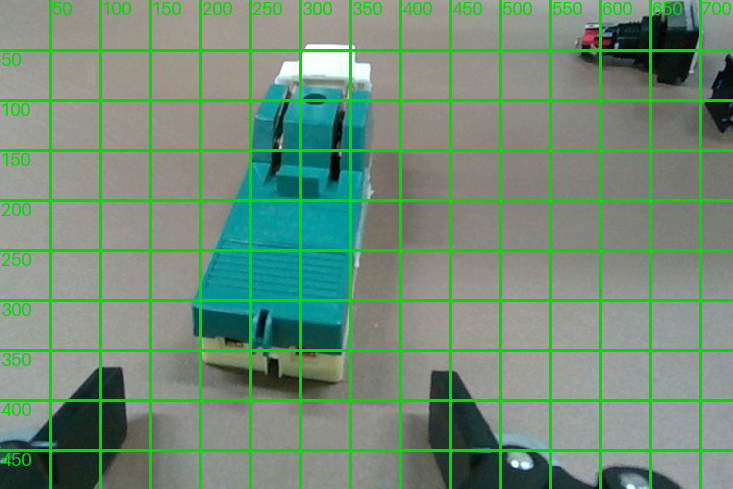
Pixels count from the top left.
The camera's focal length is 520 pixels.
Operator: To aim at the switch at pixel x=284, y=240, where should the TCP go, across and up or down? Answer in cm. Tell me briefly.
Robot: Slide 0.3 centimeters to the right and 5.1 centimeters up.
